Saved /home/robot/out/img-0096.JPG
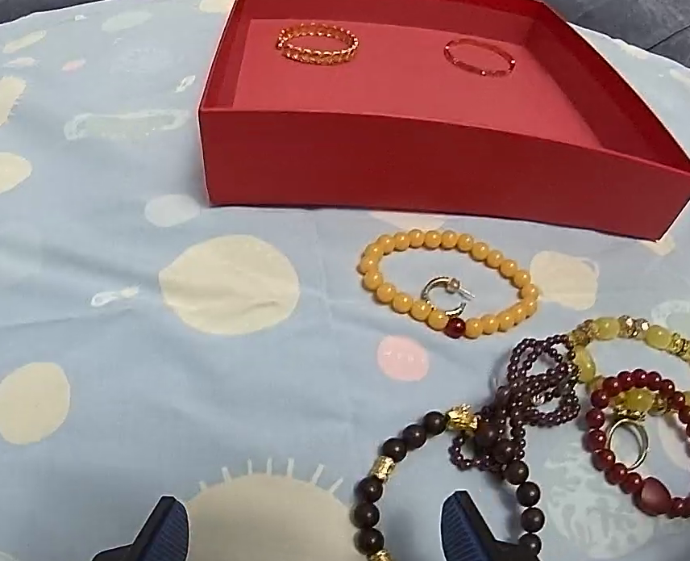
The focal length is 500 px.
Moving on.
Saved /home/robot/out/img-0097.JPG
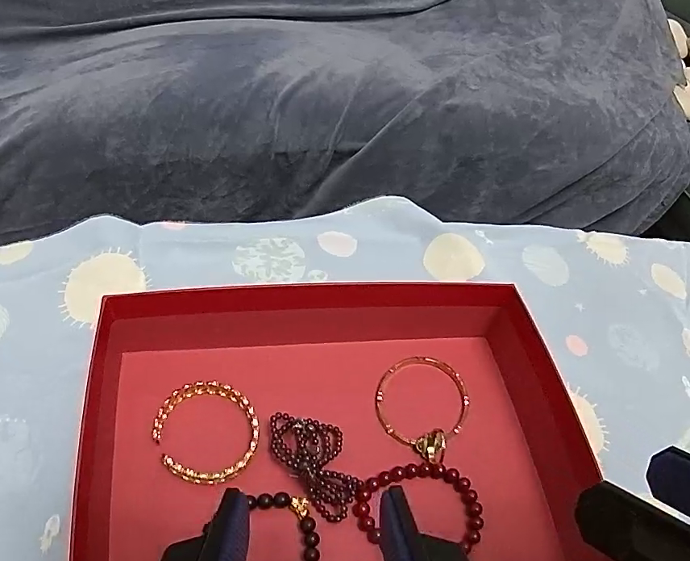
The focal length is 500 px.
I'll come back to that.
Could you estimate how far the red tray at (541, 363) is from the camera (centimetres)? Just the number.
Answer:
26.1
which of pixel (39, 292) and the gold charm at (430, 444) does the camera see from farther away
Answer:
pixel (39, 292)
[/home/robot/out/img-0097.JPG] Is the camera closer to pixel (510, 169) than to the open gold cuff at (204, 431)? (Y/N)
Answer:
N
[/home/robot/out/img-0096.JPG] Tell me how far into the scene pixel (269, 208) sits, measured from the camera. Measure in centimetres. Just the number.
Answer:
21.6
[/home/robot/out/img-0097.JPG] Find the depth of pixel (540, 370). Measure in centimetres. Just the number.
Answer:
26.2
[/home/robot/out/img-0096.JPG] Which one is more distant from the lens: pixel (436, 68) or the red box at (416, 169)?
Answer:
pixel (436, 68)
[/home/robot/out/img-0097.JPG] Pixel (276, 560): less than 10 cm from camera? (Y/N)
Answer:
N
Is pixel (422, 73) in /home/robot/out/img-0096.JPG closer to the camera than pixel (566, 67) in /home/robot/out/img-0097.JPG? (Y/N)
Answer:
Y
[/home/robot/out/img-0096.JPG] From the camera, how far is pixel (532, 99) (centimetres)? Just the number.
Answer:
31.9
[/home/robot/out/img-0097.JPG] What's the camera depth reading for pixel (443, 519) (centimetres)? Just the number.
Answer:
22.9
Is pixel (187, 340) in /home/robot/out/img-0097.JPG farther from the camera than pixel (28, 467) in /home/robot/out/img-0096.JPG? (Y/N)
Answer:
Y
